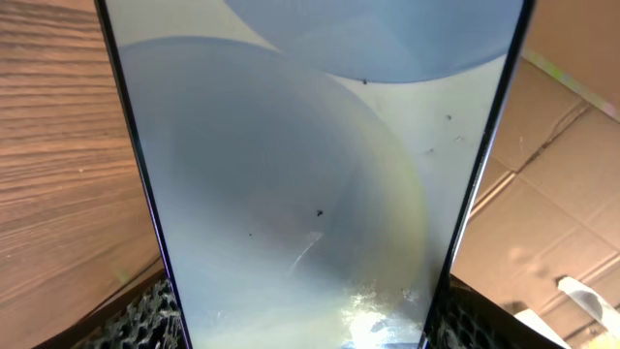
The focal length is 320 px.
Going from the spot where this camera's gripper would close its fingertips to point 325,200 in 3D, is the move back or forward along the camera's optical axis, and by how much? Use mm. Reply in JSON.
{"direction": "back", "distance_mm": 20}

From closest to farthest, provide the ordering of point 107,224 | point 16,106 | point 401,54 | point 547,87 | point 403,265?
point 401,54 < point 403,265 < point 16,106 < point 107,224 < point 547,87

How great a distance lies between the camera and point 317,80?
0.06 meters

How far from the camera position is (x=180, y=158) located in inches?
2.76

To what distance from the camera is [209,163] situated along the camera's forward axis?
7.1cm

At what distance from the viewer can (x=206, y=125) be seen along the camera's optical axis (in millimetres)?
67

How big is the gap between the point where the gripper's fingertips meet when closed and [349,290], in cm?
1.4

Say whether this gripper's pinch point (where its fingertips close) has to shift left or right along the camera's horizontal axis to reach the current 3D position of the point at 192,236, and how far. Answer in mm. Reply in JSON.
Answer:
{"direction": "left", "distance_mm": 29}

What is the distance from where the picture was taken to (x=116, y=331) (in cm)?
6.4

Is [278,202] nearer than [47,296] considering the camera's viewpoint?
Yes

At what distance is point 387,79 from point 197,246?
0.06 meters

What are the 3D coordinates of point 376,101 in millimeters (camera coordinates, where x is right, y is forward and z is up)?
(14, 65, 15)

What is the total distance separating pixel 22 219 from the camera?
235mm

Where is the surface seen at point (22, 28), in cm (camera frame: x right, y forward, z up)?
(-14.3, 15.6, 7.3)

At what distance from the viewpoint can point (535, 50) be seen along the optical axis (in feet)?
2.16

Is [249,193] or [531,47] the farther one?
[531,47]

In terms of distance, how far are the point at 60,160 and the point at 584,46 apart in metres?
0.73

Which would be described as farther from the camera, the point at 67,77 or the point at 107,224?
the point at 107,224

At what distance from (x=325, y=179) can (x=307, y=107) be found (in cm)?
1.7

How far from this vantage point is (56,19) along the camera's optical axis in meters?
0.16

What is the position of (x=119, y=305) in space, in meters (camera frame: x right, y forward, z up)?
(-0.042, 0.069, -0.029)

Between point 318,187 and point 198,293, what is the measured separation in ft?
0.15

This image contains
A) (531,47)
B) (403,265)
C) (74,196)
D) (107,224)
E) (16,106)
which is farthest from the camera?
(531,47)

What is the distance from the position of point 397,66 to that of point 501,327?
56 millimetres

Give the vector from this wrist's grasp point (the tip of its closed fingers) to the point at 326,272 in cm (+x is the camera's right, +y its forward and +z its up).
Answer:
(0.5, -1.0, 0.7)

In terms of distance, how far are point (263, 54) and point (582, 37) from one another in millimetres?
656

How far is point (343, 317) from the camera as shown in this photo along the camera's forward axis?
0.09 m
